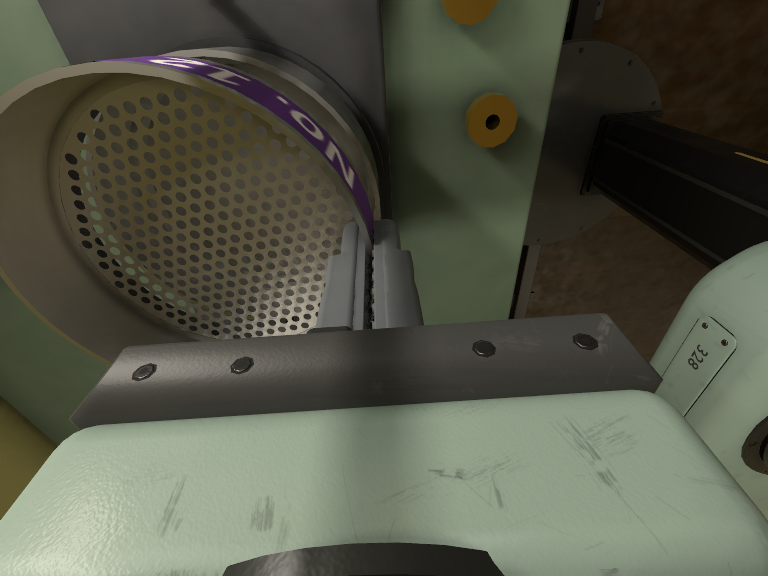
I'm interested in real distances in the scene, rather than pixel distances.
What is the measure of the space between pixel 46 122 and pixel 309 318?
0.468 feet

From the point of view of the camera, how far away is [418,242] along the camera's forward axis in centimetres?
27.6

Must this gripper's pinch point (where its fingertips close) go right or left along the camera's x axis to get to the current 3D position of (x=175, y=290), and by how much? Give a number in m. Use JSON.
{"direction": "left", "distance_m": 0.107}

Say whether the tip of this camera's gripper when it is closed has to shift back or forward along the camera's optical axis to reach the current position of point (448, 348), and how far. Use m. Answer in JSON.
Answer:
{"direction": "back", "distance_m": 0.090}

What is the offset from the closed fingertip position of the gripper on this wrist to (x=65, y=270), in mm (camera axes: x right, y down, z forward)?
(-147, 14, 4)

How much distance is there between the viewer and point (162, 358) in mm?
76

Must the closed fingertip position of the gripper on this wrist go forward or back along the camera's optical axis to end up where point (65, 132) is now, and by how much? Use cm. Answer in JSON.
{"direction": "back", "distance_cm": 2.2}

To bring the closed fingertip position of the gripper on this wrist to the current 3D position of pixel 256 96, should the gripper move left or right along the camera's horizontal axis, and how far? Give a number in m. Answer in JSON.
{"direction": "left", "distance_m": 0.036}

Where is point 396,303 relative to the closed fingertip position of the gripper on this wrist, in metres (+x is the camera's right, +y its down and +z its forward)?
(0.009, 0.027, -0.057)

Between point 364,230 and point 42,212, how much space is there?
5.71 inches

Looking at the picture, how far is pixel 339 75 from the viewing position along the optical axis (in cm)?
19.4

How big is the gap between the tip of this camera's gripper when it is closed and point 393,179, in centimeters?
10.0

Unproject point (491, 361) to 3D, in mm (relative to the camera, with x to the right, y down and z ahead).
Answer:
(21, 15, 69)

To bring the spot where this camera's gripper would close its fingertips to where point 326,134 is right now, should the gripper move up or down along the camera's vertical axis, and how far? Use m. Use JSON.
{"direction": "up", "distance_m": 0.038}

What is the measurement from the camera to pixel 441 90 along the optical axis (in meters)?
0.214

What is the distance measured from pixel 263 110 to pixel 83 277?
0.141 metres

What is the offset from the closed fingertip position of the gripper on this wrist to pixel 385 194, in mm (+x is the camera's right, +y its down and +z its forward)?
(7, -41, 73)

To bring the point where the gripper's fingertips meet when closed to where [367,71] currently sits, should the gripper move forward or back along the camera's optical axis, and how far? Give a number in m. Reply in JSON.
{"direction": "forward", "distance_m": 0.031}

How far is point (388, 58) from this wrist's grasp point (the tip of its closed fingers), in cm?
11.9

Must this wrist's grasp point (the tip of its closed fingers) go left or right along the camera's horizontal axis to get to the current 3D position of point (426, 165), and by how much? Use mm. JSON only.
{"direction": "right", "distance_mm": 35}
